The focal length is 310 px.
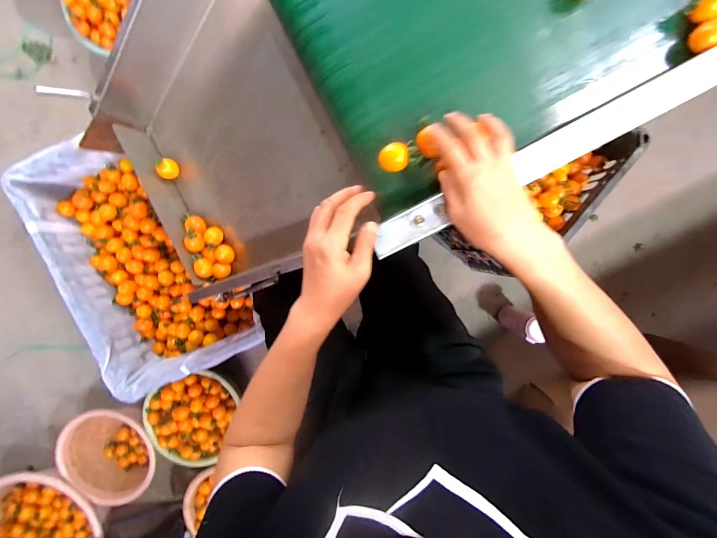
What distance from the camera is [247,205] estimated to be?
1.601 ft

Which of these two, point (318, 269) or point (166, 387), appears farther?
point (166, 387)

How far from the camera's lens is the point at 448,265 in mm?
874

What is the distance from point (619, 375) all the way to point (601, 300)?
0.072 metres

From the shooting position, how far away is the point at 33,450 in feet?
3.057

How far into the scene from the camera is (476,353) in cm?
50.5

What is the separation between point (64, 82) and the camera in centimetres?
61.8

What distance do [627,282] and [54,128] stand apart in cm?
169.1

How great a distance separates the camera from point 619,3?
0.358 metres

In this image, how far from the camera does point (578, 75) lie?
1.248ft

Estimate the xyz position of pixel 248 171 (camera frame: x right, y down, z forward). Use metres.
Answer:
(-0.168, -0.150, 0.470)

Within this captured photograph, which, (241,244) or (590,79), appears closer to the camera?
(590,79)

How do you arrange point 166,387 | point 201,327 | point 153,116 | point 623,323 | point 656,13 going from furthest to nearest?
1. point 166,387
2. point 201,327
3. point 153,116
4. point 656,13
5. point 623,323

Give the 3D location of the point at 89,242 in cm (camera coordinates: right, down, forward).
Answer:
(-58.9, -5.8, 67.1)

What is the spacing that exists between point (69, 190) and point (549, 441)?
35.89 inches

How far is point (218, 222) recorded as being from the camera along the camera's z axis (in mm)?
535

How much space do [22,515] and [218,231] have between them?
105.9 cm

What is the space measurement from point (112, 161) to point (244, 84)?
0.401 meters

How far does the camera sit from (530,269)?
0.963 feet

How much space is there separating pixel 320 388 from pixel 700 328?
1131 millimetres

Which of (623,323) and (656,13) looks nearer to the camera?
(623,323)

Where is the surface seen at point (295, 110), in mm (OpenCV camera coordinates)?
(-86, -216, 418)

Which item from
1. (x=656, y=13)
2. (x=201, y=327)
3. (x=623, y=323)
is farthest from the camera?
(x=201, y=327)
